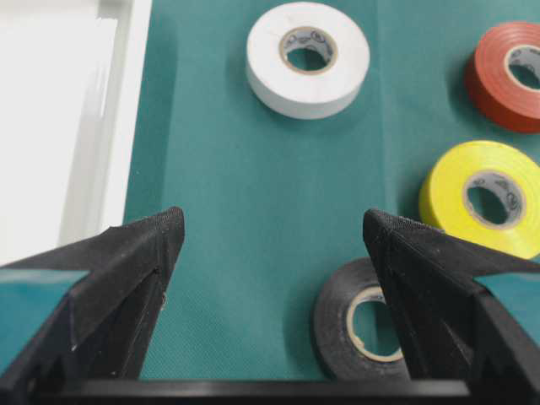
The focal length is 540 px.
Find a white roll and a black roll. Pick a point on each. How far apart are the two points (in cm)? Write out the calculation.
White roll: pixel (305, 94), depth: about 31.5 cm
Black roll: pixel (340, 354), depth: about 26.0 cm
Offset across the image: about 13.7 cm
Depth offset = 31.5 - 26.0 = 5.5 cm
Distance = sqrt(offset across the image^2 + depth offset^2) = sqrt(13.7^2 + 5.5^2) = 14.8 cm
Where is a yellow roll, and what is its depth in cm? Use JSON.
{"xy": [494, 166], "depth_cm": 30.5}
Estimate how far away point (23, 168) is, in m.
0.302
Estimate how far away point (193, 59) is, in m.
0.340
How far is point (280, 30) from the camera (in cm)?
33.2
